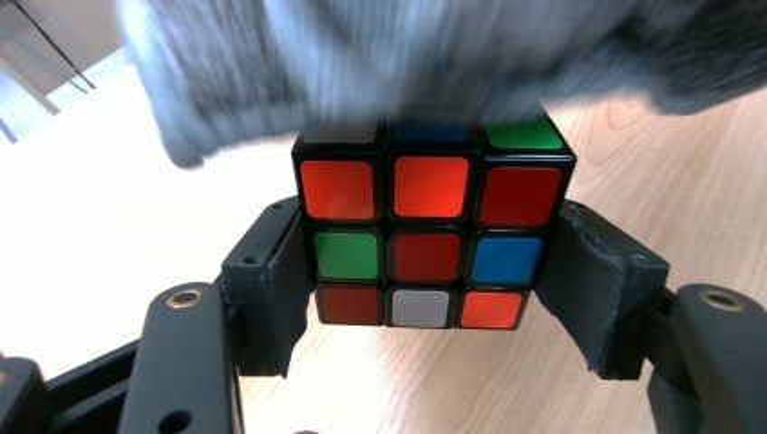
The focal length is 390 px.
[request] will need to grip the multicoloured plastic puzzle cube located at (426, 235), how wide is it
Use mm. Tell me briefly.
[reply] For the multicoloured plastic puzzle cube located at (426, 235), the width is 55 mm.
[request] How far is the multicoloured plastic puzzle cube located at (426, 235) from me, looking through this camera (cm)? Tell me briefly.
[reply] The camera is separated from the multicoloured plastic puzzle cube located at (426, 235) by 8.8 cm.
